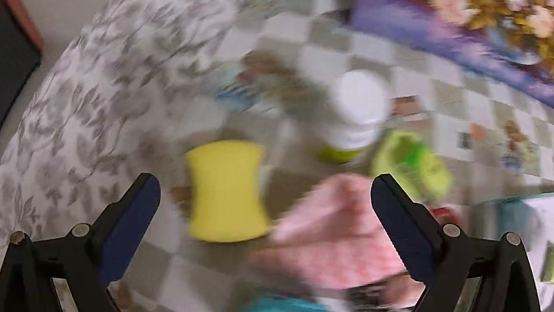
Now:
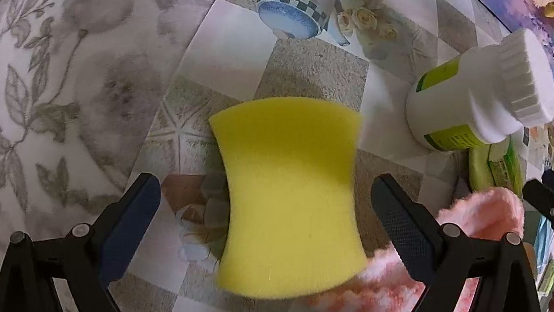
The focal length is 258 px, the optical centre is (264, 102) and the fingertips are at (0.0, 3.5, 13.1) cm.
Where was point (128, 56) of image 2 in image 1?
[150, 129]
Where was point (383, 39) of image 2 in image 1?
[296, 101]
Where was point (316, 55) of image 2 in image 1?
[248, 119]
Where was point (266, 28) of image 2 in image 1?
[220, 108]
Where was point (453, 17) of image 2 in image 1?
[371, 67]
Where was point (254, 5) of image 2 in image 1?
[214, 97]
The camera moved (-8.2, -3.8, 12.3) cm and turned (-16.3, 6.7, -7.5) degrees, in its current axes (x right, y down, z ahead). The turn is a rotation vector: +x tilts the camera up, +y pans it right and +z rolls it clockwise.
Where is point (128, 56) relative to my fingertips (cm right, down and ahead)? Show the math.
Same point in image 1: (150, 129)
Lens distortion: too large to triangulate
Estimated depth ~ 14.5 cm
Right of the camera ~ -8.5 cm
Down from the camera ~ -2.9 cm
Offset = (right, down, depth) - fingertips = (-8.5, -2.9, 14.5) - (0.0, 3.5, 13.1) = (-8.5, -6.4, 1.4) cm
Would the fingertips close on that exact spot? no
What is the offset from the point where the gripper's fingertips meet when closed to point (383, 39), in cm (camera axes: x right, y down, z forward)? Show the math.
Same point in image 1: (296, 101)
Lens distortion: too large to triangulate
Estimated depth ~ 17.7 cm
Right of the camera ~ 9.1 cm
Down from the camera ~ -4.8 cm
Offset = (right, down, depth) - fingertips = (9.1, -4.8, 17.7) - (0.0, 3.5, 13.1) = (9.1, -8.3, 4.6) cm
Would the fingertips close on that exact spot? no
